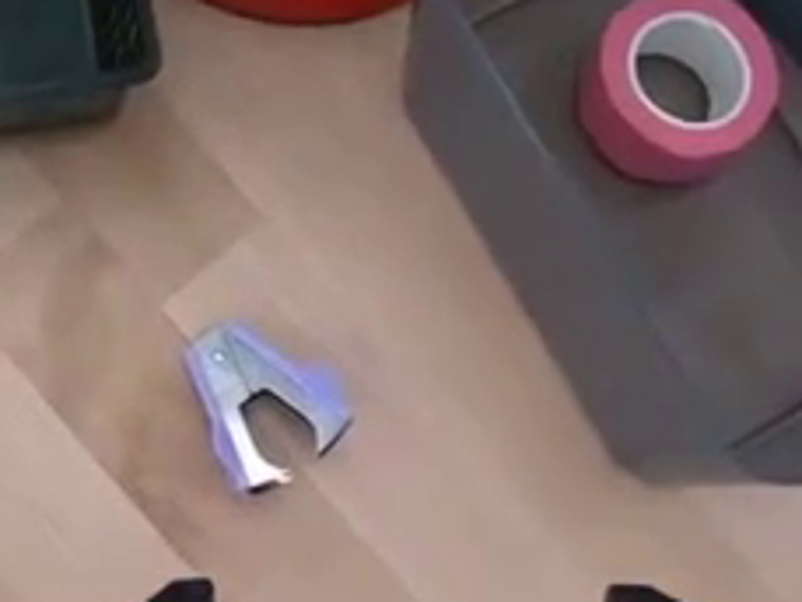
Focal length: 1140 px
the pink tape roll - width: 6.5 cm
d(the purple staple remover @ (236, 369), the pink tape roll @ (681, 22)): 19.2 cm
